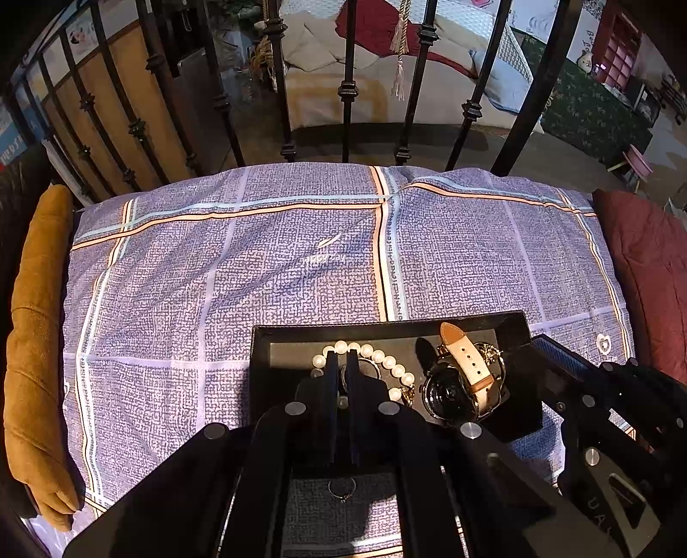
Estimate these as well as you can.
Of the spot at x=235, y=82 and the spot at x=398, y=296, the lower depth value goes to the spot at x=398, y=296.
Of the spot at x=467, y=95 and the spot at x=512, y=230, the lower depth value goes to the spot at x=512, y=230.
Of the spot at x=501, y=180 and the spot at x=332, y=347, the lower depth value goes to the spot at x=332, y=347.
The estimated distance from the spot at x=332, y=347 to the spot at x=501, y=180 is 302 millimetres.
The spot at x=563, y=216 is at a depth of 255 millimetres.
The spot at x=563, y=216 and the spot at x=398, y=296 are 278 millimetres apart.
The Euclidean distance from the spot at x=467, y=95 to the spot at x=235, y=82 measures 1285 millimetres.
